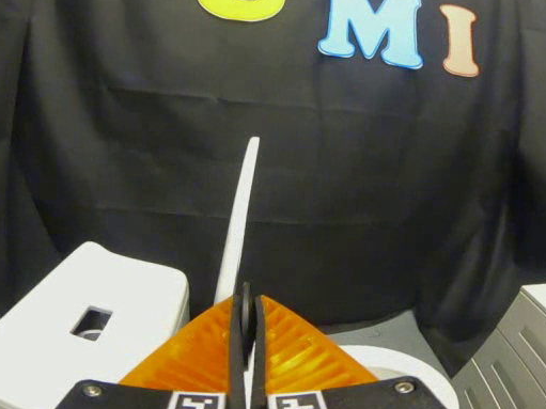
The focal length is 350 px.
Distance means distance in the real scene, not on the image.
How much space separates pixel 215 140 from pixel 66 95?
482 mm

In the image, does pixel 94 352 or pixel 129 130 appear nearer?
pixel 94 352

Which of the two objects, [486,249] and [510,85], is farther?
[486,249]

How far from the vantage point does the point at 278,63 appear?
0.997 metres

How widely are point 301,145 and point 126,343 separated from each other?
2.829 feet

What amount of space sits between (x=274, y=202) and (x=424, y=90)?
69.1 centimetres

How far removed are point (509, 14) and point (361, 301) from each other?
5.014 feet

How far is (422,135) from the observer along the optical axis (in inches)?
44.56

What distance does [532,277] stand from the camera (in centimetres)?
106.3

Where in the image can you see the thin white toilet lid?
(238,225)

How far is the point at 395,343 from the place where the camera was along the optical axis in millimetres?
1263

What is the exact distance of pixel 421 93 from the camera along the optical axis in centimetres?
108.8

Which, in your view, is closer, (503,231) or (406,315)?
(503,231)

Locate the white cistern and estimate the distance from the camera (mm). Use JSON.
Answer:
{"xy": [74, 343], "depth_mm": 322}

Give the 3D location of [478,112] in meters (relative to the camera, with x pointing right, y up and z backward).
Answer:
(0.804, 0.373, -1.147)

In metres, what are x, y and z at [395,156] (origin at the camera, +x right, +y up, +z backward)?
(0.423, 0.177, -1.138)

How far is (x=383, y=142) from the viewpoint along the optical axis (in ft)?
3.659

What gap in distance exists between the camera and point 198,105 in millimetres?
994

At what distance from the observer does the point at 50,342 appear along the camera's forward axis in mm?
305
